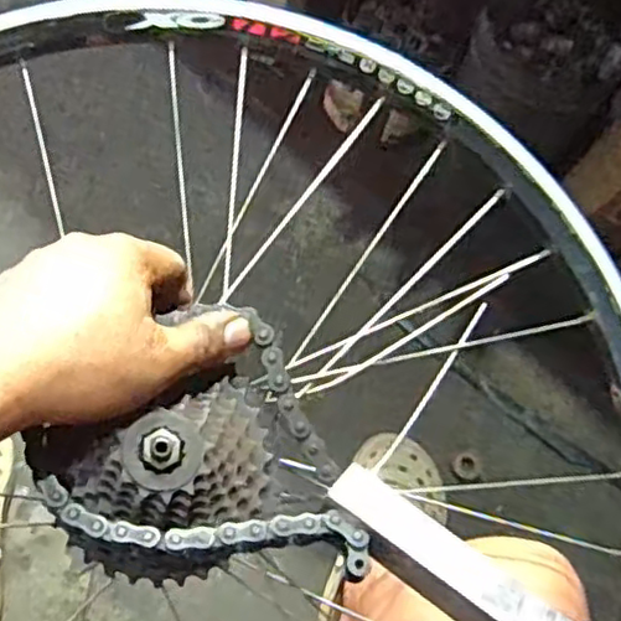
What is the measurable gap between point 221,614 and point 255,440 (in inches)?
23.17

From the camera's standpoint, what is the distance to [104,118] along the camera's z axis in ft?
3.92

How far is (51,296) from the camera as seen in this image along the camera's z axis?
1.183 ft

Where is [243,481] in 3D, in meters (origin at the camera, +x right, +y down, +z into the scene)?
(-0.035, 0.087, 0.395)

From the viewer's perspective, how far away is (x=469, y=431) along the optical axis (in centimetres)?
110.5

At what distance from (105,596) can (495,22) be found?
31.14 inches

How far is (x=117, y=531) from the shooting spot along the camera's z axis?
1.180 ft

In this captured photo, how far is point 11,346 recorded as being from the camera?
0.34 m

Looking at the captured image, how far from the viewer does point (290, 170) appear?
1217 mm

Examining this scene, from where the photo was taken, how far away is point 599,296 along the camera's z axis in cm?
49.6

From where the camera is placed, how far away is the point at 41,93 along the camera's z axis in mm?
1158

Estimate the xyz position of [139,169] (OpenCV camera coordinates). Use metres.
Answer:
(-0.268, -0.212, 1.224)

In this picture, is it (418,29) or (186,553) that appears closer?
(186,553)

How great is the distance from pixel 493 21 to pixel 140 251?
690mm

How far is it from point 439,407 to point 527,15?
0.48 meters

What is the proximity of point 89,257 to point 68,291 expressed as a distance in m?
0.02

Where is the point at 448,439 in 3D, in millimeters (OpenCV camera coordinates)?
(178, 178, 1101)

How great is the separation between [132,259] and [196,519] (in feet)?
0.42

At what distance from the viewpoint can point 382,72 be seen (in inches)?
20.27
